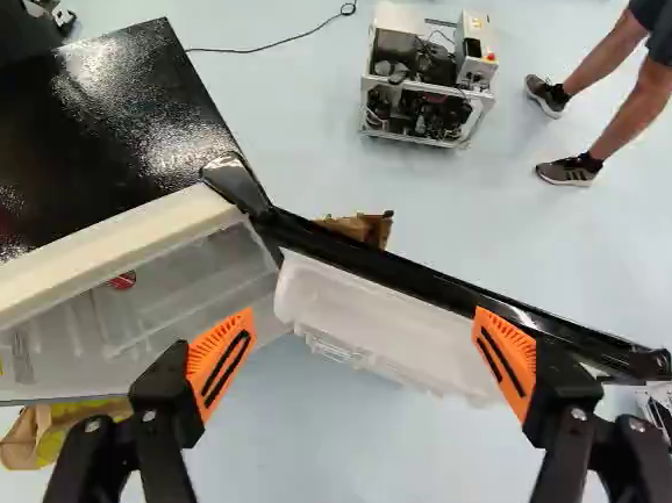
Input: Can you see whether the fridge door near (455, 286) or the spot at (521, 67) is farther from the camera?
Output: The spot at (521, 67).
Input: Can you see whether the spot at (633, 445) or the spot at (238, 199) is farther from the camera?
Output: The spot at (238, 199).
Input: Can you see whether the spot at (272, 408) or the spot at (64, 158) is farther from the camera?
Output: The spot at (272, 408).
Input: depth of the spot at (564, 194)
Roughly is fine. Spell it out.
Output: Fifty-one inches.
Input: Where along the depth axis is the spot at (434, 254), counting from the camera? Roughly is fine. Spell it out.
Output: Forty-six inches.
Input: How far is the fridge door near (455, 286) from the spot at (521, 67)? Roughly is fine. Spell it out.
Output: Eighty-four inches.
Input: Quick check: how far is the spot at (633, 445) from the spot at (272, 408)? Roughly is fine. Spell it out.
Output: Forty inches.
Input: distance from the spot at (64, 158) to the spot at (564, 194)? Roughly is fine. Spell it out.
Output: Sixty-nine inches.
